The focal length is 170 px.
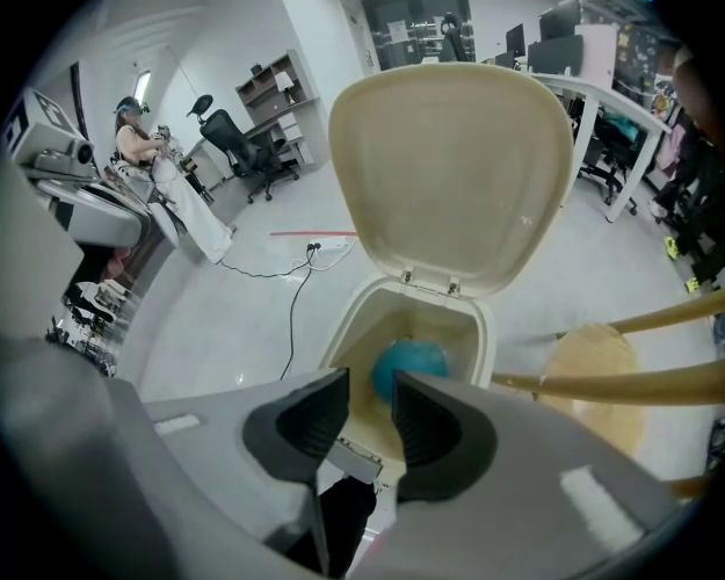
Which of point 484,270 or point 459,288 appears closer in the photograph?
point 484,270

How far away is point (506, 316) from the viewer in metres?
0.508

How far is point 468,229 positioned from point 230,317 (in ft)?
3.827

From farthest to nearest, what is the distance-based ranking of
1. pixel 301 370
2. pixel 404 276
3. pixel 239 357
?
pixel 239 357
pixel 301 370
pixel 404 276

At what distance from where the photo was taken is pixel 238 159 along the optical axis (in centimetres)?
118.2

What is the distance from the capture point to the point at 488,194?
0.100 meters

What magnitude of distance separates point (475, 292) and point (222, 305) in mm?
1299

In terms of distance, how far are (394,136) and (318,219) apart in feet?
3.597

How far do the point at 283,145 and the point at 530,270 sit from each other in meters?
2.315

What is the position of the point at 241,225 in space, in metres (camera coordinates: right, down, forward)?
(-1.170, -0.613, 1.451)

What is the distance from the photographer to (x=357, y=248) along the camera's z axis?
2.819 feet

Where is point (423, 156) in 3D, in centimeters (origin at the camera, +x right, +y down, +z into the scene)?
(4.3, -9.6, 10.2)

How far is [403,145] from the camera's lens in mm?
101

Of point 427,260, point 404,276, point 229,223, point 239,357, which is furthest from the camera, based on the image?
point 229,223

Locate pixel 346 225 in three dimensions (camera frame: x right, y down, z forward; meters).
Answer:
(-0.096, -0.374, 0.977)

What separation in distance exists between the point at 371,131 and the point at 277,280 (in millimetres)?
939

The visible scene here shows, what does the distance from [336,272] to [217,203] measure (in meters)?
1.776

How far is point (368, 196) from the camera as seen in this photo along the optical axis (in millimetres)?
160

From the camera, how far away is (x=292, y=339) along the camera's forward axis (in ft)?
2.329

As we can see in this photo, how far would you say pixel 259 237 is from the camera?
3.984 feet

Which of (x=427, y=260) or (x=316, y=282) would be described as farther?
(x=316, y=282)

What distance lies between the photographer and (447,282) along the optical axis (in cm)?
22.1

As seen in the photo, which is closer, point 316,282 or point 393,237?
point 393,237
